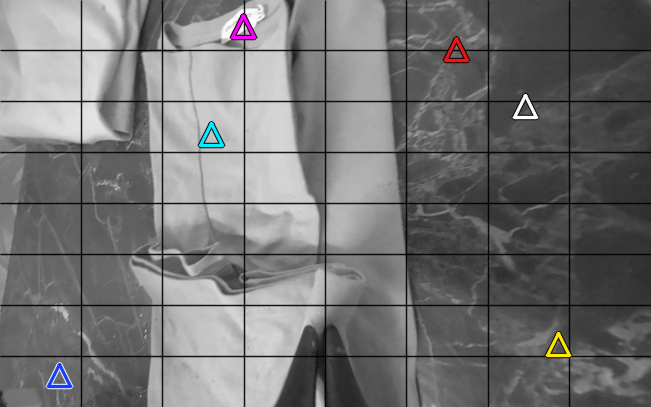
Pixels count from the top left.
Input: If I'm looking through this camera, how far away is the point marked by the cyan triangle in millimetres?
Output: Roughly 187 mm
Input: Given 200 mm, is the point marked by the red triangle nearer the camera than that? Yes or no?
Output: Yes
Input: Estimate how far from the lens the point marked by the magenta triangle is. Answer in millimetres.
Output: Roughly 178 mm
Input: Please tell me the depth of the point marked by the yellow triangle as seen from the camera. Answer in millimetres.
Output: Roughly 104 mm
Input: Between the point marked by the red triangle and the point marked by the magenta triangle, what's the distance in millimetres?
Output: Roughly 152 mm
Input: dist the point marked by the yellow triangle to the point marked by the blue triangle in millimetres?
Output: Roughly 530 mm
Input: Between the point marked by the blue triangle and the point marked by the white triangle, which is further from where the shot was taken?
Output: The point marked by the blue triangle
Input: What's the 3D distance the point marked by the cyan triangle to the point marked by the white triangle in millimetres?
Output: Roughly 203 mm
